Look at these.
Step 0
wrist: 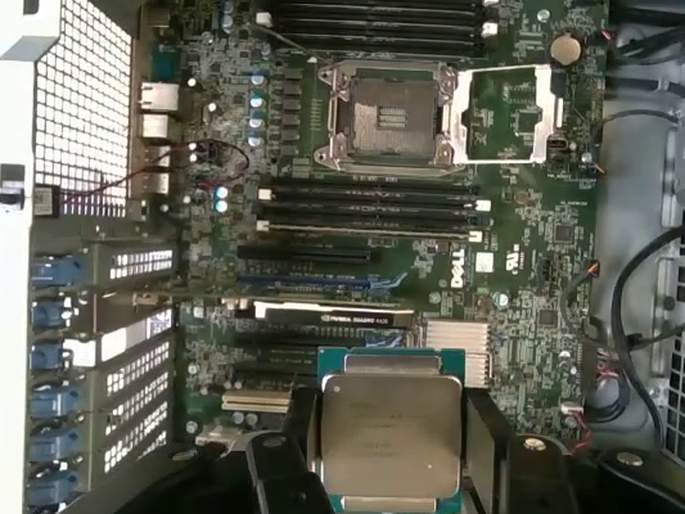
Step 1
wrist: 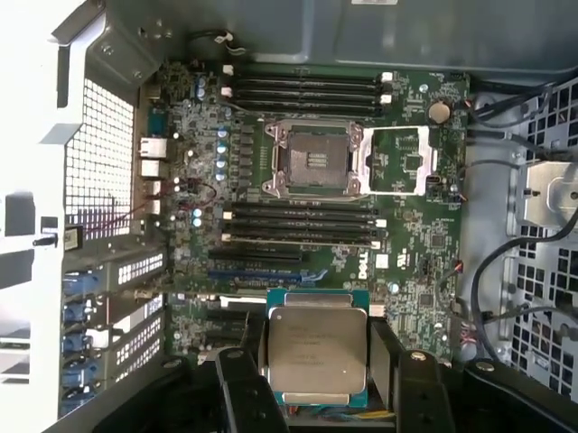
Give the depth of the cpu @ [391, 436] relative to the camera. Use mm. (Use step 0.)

155 millimeters

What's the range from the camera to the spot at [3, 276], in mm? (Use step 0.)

204 millimeters

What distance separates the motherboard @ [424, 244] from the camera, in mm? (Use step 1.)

350 millimeters

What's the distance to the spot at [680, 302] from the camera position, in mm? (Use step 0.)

347 millimeters

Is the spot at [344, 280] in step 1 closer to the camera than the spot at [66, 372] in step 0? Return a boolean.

false

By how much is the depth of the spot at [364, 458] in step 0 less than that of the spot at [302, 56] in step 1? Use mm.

174 millimeters

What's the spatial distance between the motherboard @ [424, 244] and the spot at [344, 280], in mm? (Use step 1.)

86 millimeters

